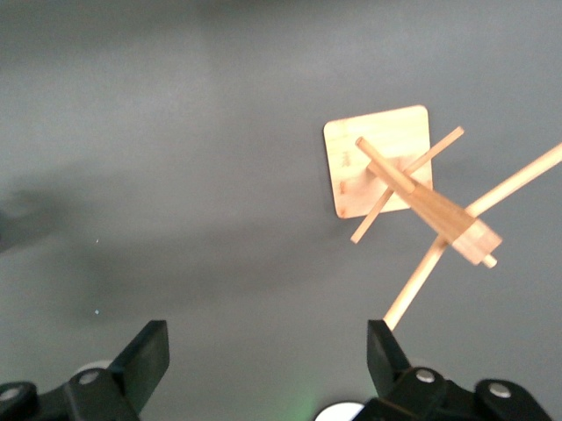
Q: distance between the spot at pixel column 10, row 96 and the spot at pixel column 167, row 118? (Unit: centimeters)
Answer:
26.3 centimeters
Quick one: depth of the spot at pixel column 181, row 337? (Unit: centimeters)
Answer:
67.1 centimeters
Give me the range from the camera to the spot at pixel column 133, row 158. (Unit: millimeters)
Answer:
575 millimeters
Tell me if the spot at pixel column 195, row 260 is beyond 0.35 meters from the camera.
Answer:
yes
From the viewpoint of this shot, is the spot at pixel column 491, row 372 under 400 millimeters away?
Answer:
no
